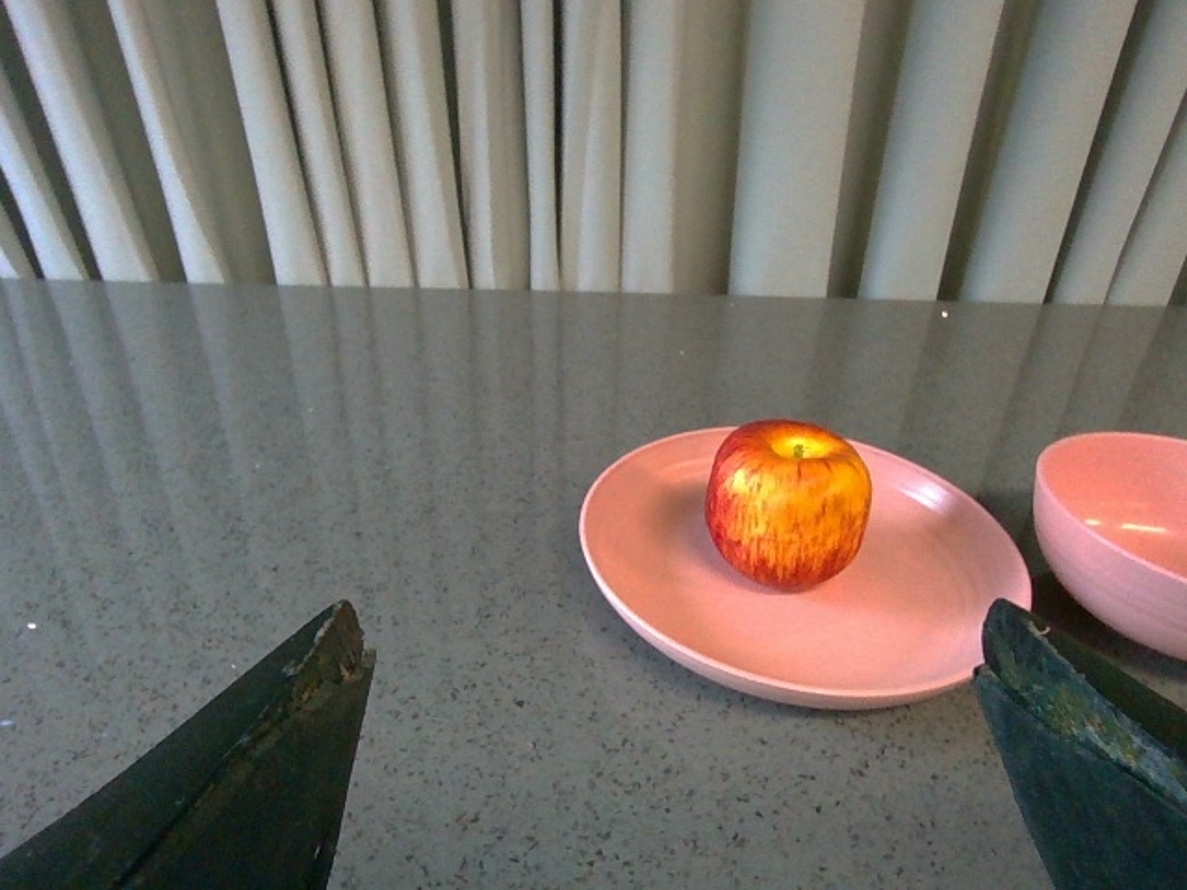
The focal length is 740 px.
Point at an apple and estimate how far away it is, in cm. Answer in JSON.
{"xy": [789, 503], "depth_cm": 30.0}
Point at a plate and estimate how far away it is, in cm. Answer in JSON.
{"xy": [909, 622], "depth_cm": 31.6}
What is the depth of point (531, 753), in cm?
26.1
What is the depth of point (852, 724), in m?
0.274
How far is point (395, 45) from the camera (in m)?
0.612
